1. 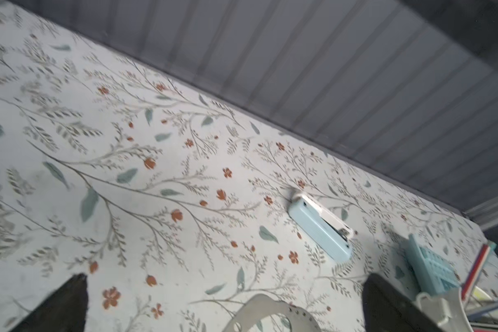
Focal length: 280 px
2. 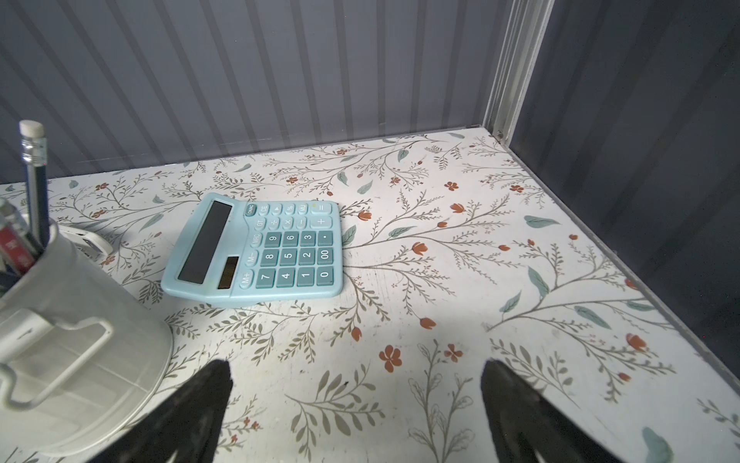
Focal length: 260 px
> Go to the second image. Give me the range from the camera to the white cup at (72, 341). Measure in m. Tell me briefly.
Maybe 0.13 m.
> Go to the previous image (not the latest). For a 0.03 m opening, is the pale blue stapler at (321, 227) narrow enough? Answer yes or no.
no
